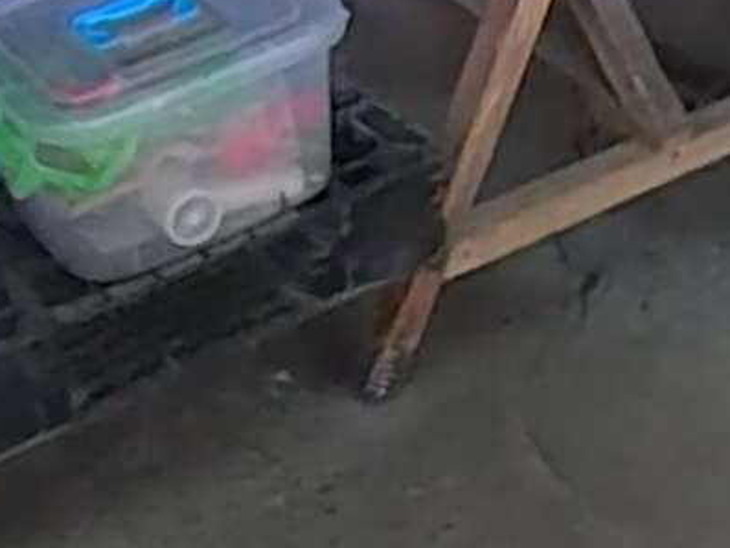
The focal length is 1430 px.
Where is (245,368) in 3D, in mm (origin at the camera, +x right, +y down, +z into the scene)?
(-145, 115, 1729)

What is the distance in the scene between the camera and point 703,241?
1958mm

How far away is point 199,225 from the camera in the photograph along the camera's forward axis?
134.7 centimetres

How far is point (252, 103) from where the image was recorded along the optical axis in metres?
1.364

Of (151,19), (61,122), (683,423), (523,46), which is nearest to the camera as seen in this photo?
(61,122)

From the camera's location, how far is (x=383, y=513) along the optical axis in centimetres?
156.8

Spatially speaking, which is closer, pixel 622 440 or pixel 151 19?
pixel 151 19

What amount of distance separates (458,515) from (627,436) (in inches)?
9.37

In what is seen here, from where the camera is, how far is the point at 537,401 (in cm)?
170.2

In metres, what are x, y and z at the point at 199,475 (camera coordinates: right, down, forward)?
(-0.187, 0.227, 1.601)

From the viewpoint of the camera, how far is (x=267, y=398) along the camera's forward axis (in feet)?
5.591

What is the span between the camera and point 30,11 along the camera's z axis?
1.378 m

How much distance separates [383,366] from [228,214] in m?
0.381

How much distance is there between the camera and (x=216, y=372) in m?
1.724

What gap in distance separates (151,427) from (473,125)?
506 mm

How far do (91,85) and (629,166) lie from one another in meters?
0.683

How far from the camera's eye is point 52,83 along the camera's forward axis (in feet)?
4.156

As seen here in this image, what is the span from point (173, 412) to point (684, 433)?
60.2 centimetres

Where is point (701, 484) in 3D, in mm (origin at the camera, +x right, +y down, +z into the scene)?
(381, 238, 1609)

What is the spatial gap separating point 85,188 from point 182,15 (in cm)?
22.5

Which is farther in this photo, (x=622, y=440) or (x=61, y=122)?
(x=622, y=440)

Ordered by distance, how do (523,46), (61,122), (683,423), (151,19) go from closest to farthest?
(61,122)
(151,19)
(523,46)
(683,423)

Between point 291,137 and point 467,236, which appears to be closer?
point 291,137
